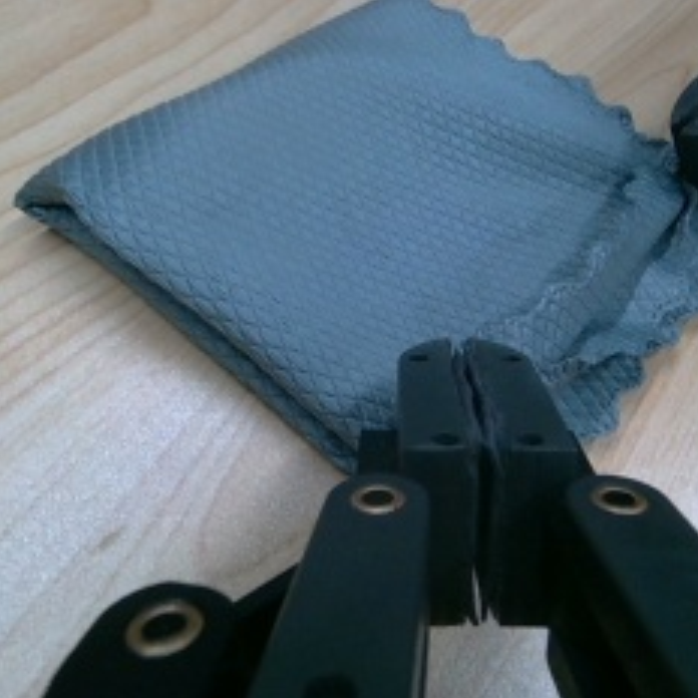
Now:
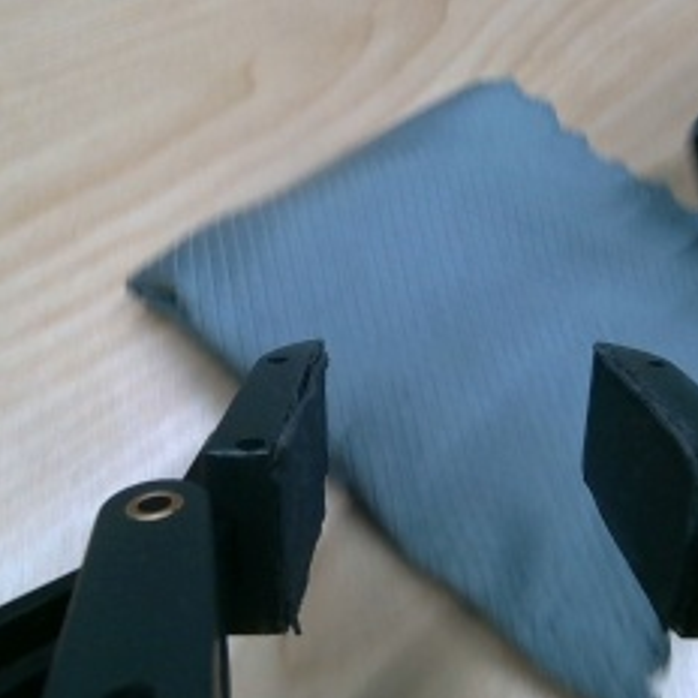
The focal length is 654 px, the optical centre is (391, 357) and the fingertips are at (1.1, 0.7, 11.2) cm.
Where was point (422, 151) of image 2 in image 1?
[329, 57]
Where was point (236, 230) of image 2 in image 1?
[128, 134]
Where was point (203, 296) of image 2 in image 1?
[94, 200]
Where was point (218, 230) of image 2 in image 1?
[111, 134]
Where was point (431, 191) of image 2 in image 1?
[339, 95]
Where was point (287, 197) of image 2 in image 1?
[184, 101]
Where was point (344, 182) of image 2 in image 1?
[246, 87]
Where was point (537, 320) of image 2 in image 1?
[451, 219]
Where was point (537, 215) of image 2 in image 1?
[451, 114]
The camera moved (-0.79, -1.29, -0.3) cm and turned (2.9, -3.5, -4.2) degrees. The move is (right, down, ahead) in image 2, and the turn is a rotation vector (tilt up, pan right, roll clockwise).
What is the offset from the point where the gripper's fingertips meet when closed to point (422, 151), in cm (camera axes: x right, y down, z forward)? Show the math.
Same point in image 1: (329, 57)
Lens distortion: small
Corrected for the turn = (329, 57) rotated by (-2.9, 3.5, 4.2) degrees = (390, 95)
Disparity in y = 95 - 151 = -56 px
Pixels from centre = 95 - 357 = -262 px
Depth = (focal length · move down - pixels from centre · move ahead) / disparity = (654 · (-1.29) - (-262) · (-0.3)) / (-56) = (-843.66 - 78.6) / (-56) = -922.26 / (-56) = 16.5 cm
Right of the camera = (x - centre x) · depth / focal length = (422 - 391) · 16.5 / 654 = 0.8 cm
Down from the camera = (y - centre y) · depth / focal length = (151 - 357) · 16.5 / 654 = -5.2 cm
From the fingertips = (right, down, depth) - fingertips = (0.8, -5.2, 16.5) - (1.1, 0.7, 11.2) = (-0.3, -5.9, 5.3) cm
Would the fingertips close on that exact spot? no
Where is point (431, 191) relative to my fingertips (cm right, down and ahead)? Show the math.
Same point in image 1: (339, 95)
Lens distortion: small
Corrected for the turn = (339, 95) rotated by (-2.9, 3.5, 4.2) degrees = (397, 132)
Disparity in y = 132 - 191 = -59 px
Pixels from centre = 132 - 357 = -225 px
Depth = (focal length · move down - pixels from centre · move ahead) / disparity = (654 · (-1.29) - (-225) · (-0.3)) / (-59) = (-843.66 - 67.5) / (-59) = -911.16 / (-59) = 15.4 cm
Right of the camera = (x - centre x) · depth / focal length = (431 - 391) · 15.4 / 654 = 0.9 cm
Down from the camera = (y - centre y) · depth / focal length = (191 - 357) · 15.4 / 654 = -3.9 cm
From the fingertips = (right, down, depth) - fingertips = (0.9, -3.9, 15.4) - (1.1, 0.7, 11.2) = (-0.2, -4.6, 4.2) cm
Would the fingertips close on that exact spot? no
